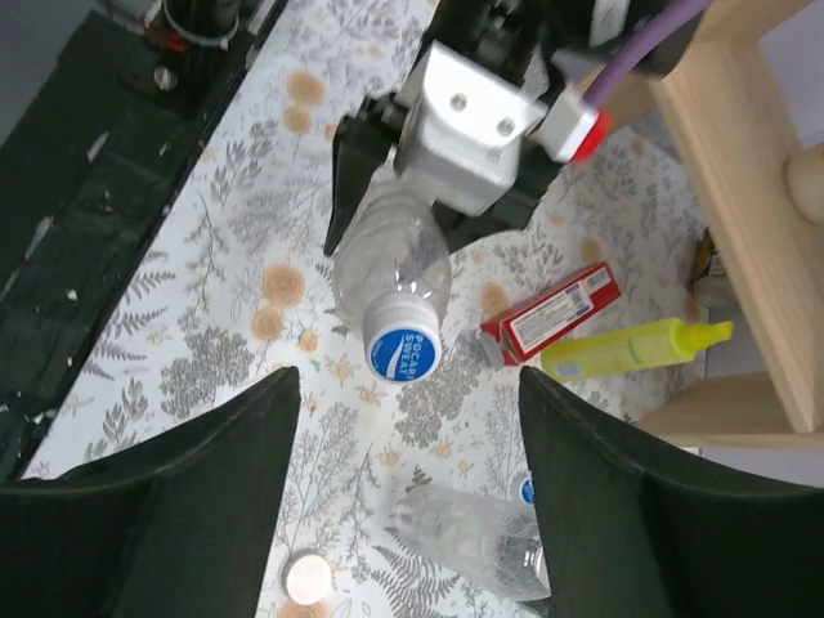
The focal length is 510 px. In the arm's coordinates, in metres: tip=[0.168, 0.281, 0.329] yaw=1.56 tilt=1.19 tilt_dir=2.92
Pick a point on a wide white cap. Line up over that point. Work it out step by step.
Wide white cap: at (402, 325)
Going straight down, the gripper lands at: (236, 425)
Offset right in the picture ≈ 0.013 m
Offset up in the picture ≈ 0.024 m
Picture right, in the arm's axes = (cos(yaw), sin(yaw)) = (cos(1.56), sin(1.56)) = (0.011, 1.000)
Picture up, in the arm's axes = (-sin(yaw), cos(yaw)) = (-1.000, 0.011)
Move = offset right * picture right + offset up * picture up = 0.013 * (0.011, 1.000) + 0.024 * (-1.000, 0.011) = (-0.024, 0.013) m
Target = tip + move = (0.168, 0.281) + (-0.024, 0.013) = (0.144, 0.294) m
Length of the move = sqrt((-0.024)^2 + 0.013^2) = 0.027 m
Lined up before moving (within 0.02 m)? 0.027 >= 0.02, so no
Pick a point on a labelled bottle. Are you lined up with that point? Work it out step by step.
Labelled bottle: at (393, 273)
Going straight down, the gripper lands at: (236, 425)
Offset right in the picture ≈ 0.019 m
Offset up in the picture ≈ 0.053 m
Picture right, in the arm's axes = (cos(yaw), sin(yaw)) = (cos(1.56), sin(1.56)) = (0.011, 1.000)
Picture up, in the arm's axes = (-sin(yaw), cos(yaw)) = (-1.000, 0.011)
Move = offset right * picture right + offset up * picture up = 0.019 * (0.011, 1.000) + 0.053 * (-1.000, 0.011) = (-0.053, 0.020) m
Target = tip + move = (0.168, 0.281) + (-0.053, 0.020) = (0.115, 0.301) m
Length of the move = sqrt((-0.053)^2 + 0.020^2) = 0.057 m
Lined up (within 0.02 m)? 0.057 >= 0.02, so no
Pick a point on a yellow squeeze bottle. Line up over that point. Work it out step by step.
Yellow squeeze bottle: at (664, 341)
Going straight down, the gripper lands at: (236, 425)
Offset right in the picture ≈ 0.334 m
Offset up in the picture ≈ 0.075 m
Picture right, in the arm's axes = (cos(yaw), sin(yaw)) = (cos(1.56), sin(1.56)) = (0.011, 1.000)
Picture up, in the arm's axes = (-sin(yaw), cos(yaw)) = (-1.000, 0.011)
Move = offset right * picture right + offset up * picture up = 0.334 * (0.011, 1.000) + 0.075 * (-1.000, 0.011) = (-0.071, 0.335) m
Target = tip + move = (0.168, 0.281) + (-0.071, 0.335) = (0.097, 0.616) m
Length of the move = sqrt((-0.071)^2 + 0.335^2) = 0.342 m
Lined up before moving (within 0.02 m)? 0.342 >= 0.02, so no
